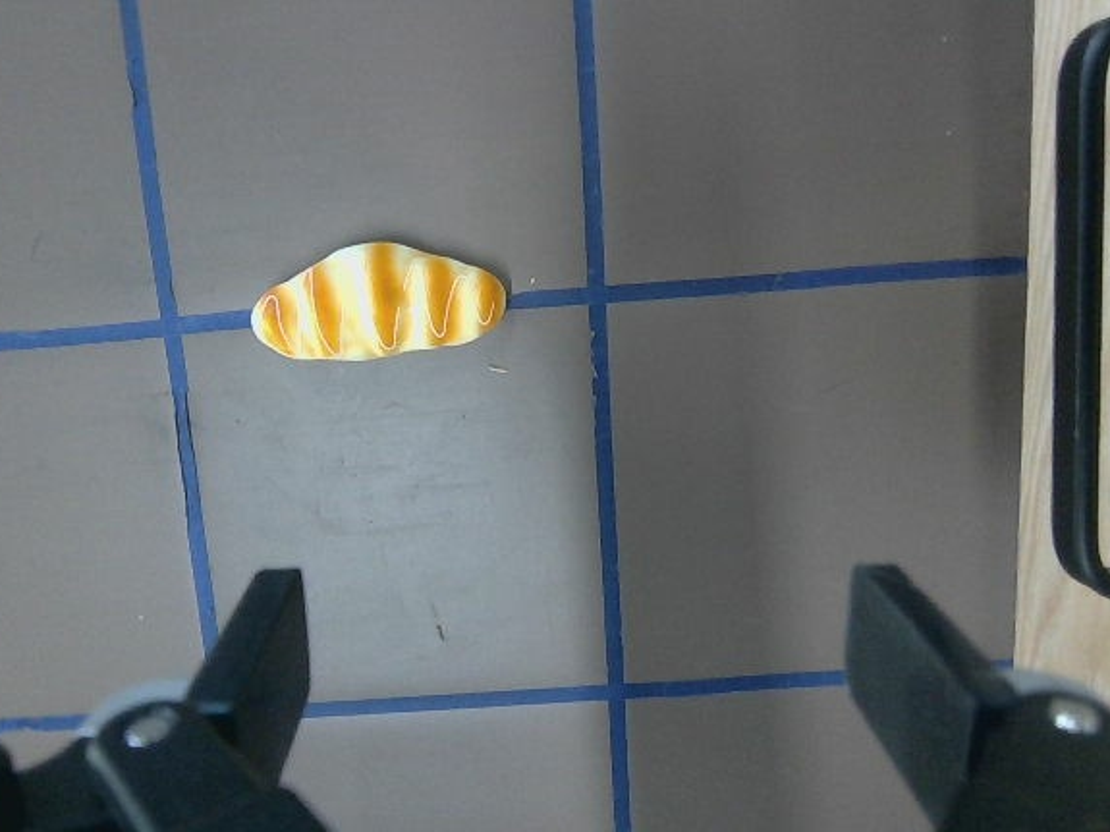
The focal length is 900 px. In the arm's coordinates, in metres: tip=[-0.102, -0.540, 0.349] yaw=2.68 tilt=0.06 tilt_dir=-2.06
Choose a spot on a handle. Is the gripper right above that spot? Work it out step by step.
Handle: at (1085, 64)
Spot straight below the gripper: (546, 343)
Offset right in the picture ~ 0.149 m
Offset up in the picture ~ 0.107 m
Picture right, in the arm's axes = (cos(yaw), sin(yaw)) = (cos(2.68), sin(2.68)) = (-0.895, 0.445)
Picture up, in the arm's axes = (-sin(yaw), cos(yaw)) = (-0.445, -0.895)
Move = offset right * picture right + offset up * picture up = 0.149 * (-0.895, 0.445) + 0.107 * (-0.445, -0.895) = (-0.181, -0.029) m
New position = tip + move = (-0.102, -0.540) + (-0.181, -0.029) = (-0.283, -0.569) m
Length of the move = sqrt((-0.181)**2 + (-0.029)**2) = 0.183 m
Lined up (within 0.02 m)? 0.183 >= 0.02, so no
